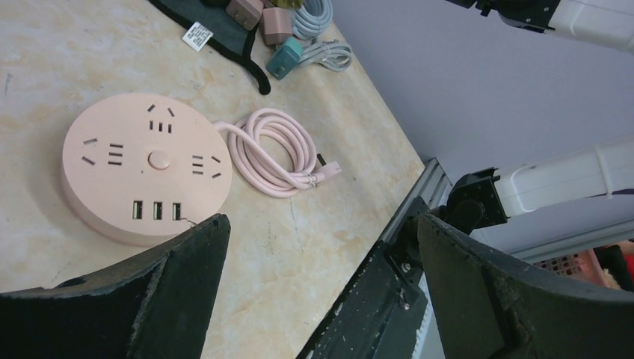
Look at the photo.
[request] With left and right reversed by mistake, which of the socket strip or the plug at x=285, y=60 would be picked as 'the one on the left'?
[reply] The plug
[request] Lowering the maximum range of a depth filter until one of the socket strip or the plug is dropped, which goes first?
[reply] The plug
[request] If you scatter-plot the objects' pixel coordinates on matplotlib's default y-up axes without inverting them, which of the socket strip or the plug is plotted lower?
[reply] The plug
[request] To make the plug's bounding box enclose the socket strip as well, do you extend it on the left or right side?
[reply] Left
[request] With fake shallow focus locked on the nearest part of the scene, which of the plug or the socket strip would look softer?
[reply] The plug
